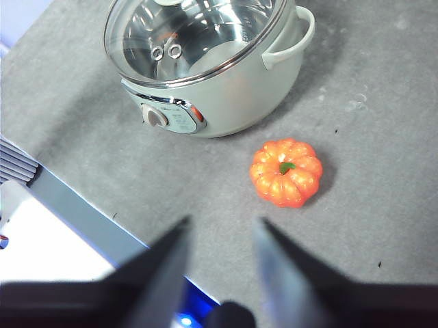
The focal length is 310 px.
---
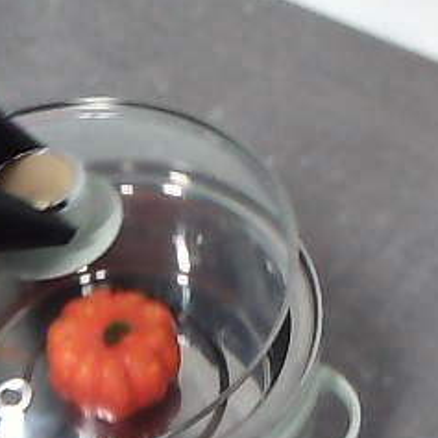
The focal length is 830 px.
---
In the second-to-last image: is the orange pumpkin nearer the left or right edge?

right

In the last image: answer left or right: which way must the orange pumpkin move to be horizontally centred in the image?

right

